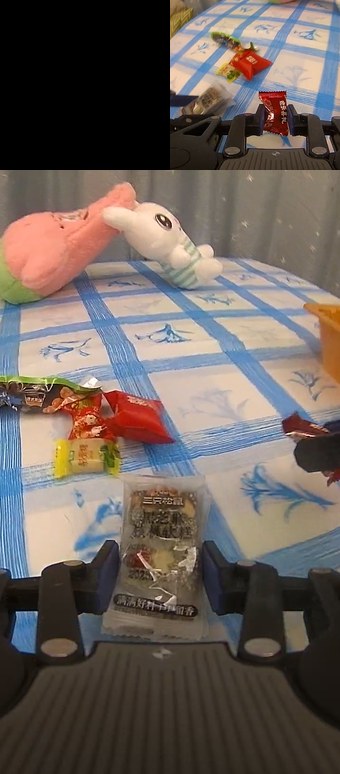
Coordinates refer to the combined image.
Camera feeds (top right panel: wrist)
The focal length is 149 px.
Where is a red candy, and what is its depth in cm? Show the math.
Location: (275, 113)
Opposite edges: (272, 91), (275, 134)
Apparent size = sqrt((275 - 272)**2 + (134 - 91)**2) = 43 px
Physical size ~ 4.2 cm
Distance from the camera = focal length * physical size / apparent size = 149 * 4.2 / 43 = 14.6 cm
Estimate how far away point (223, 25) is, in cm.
39.2
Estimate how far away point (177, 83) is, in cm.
25.2
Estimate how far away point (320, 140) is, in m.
0.065
